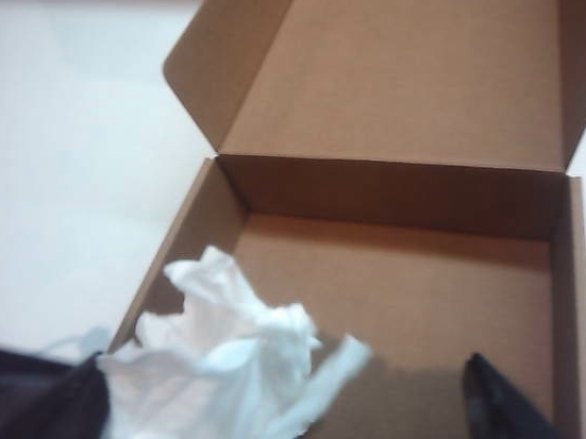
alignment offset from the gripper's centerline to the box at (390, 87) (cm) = right 3.8 / down 2.1
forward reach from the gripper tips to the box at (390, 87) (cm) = 21.4
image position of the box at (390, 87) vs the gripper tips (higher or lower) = higher
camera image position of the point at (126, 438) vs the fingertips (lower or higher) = lower
